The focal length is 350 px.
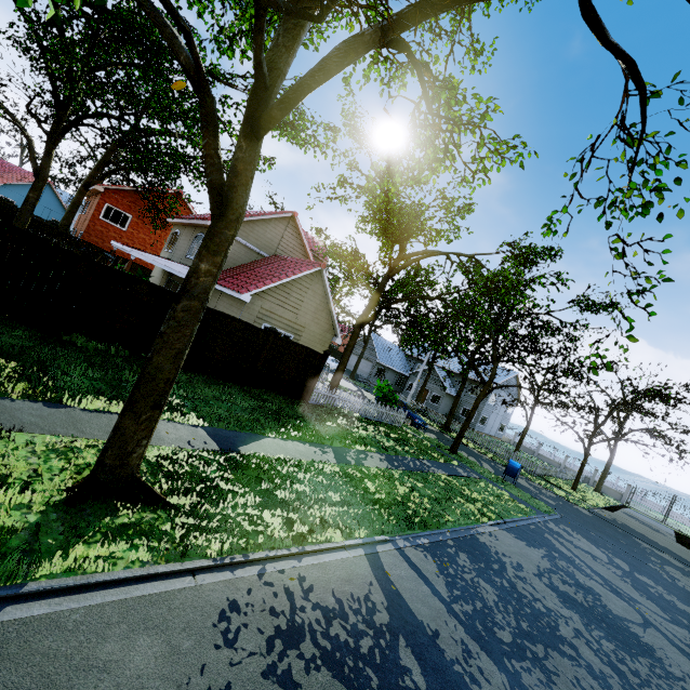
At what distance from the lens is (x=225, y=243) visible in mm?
4891

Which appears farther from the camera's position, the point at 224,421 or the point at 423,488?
the point at 423,488

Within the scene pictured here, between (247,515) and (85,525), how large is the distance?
7.45 ft

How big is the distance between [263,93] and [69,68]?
1546cm

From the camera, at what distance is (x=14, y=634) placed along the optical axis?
279 cm

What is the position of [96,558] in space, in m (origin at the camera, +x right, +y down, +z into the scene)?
(-2.69, 2.32, 3.76)

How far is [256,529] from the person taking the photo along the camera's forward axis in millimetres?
5460

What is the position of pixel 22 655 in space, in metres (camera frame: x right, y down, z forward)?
(-2.49, 2.40, 2.67)

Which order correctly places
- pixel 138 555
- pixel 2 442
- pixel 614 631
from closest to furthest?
1. pixel 138 555
2. pixel 2 442
3. pixel 614 631

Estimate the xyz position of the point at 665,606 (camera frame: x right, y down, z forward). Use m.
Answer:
(9.93, 8.09, 10.71)

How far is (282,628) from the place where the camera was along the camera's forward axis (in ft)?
12.9

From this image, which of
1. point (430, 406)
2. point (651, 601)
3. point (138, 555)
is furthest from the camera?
point (430, 406)

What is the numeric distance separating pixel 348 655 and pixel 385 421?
15981 mm

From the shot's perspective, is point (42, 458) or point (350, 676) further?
point (42, 458)

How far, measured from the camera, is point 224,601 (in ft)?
12.9

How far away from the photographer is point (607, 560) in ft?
42.3

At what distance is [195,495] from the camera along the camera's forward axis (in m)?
5.33

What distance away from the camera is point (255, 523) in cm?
557

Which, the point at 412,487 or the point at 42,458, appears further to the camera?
the point at 412,487

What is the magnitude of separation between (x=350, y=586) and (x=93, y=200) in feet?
126

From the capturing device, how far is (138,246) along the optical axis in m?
31.1

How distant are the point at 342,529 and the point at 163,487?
3.32m

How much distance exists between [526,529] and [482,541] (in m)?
4.22
